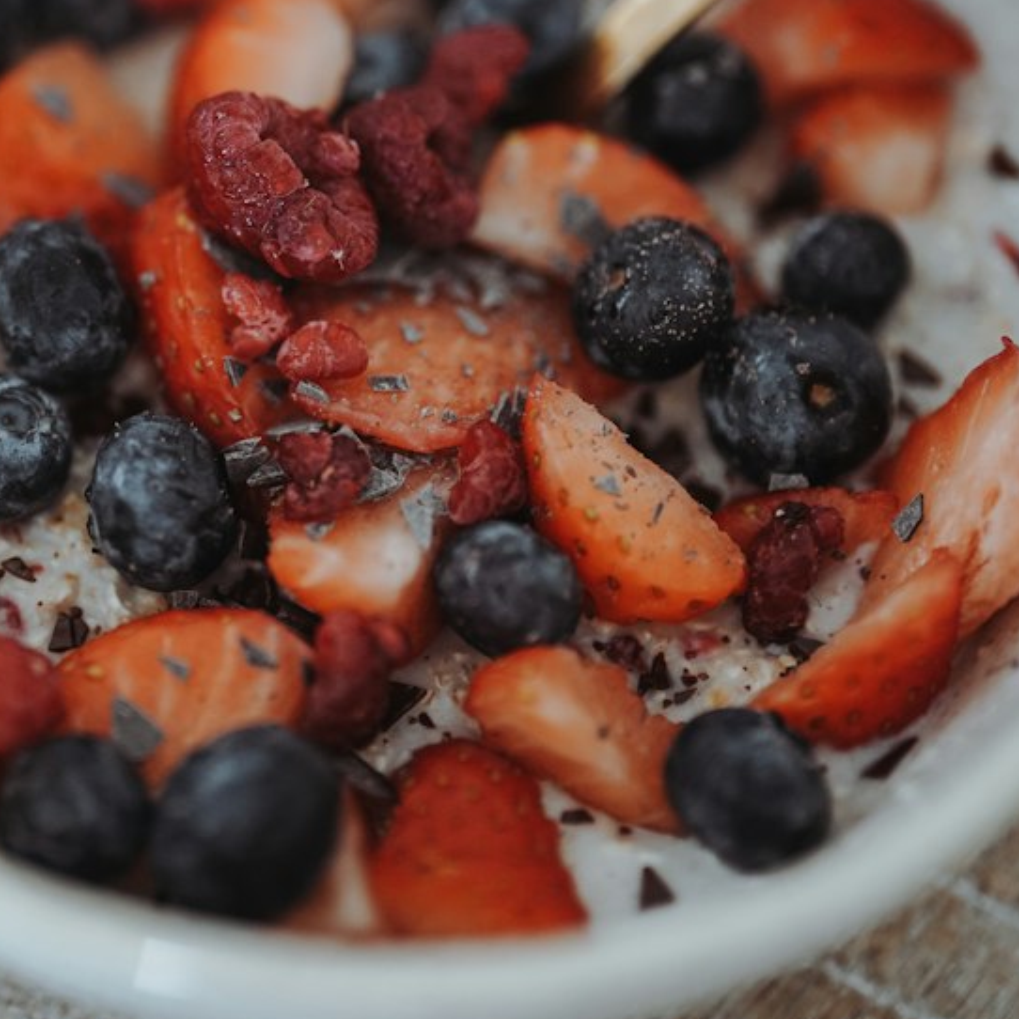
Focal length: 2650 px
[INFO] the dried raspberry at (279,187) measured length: 21 millimetres.
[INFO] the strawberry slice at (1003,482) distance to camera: 222 millimetres.
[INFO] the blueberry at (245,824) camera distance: 198 millimetres.
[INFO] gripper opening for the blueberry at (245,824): 16 millimetres.
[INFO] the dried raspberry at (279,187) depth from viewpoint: 234 millimetres.
